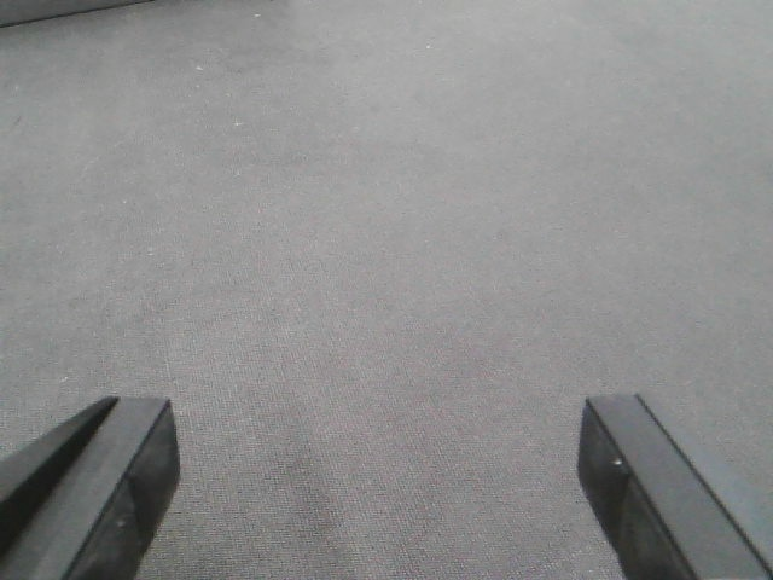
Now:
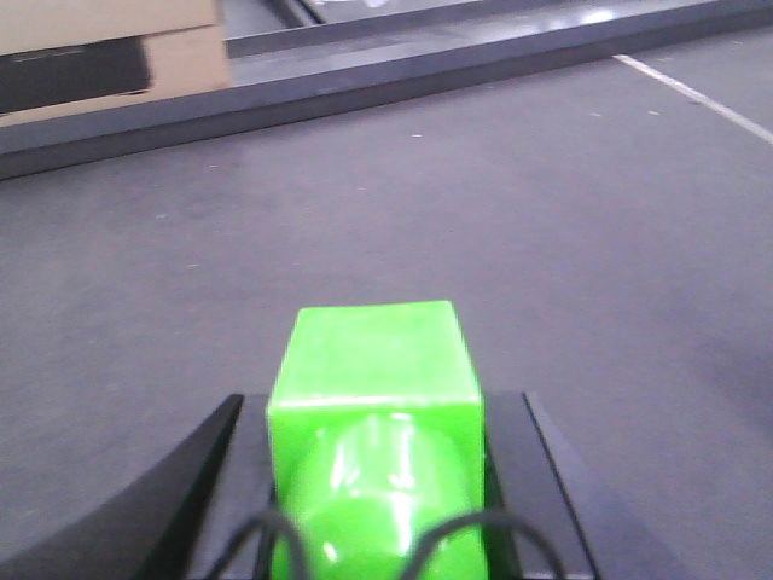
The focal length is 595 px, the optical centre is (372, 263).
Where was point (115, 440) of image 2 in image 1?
[155, 308]
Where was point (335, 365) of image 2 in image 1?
moved
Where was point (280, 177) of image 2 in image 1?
[336, 30]
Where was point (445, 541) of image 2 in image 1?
moved
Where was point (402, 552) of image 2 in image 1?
moved
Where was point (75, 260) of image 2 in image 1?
[106, 112]
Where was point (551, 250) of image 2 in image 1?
[656, 125]
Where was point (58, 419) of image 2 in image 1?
[92, 282]
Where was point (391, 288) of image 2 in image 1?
[466, 160]
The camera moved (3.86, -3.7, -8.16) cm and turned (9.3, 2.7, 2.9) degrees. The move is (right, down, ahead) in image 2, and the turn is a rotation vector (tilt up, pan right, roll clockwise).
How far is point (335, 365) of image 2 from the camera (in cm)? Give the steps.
In image 1: it moved, so can't triangulate
Depth ~ 10.3 cm
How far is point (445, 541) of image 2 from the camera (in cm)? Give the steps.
In image 1: it moved, so can't triangulate
Depth ~ 8.2 cm
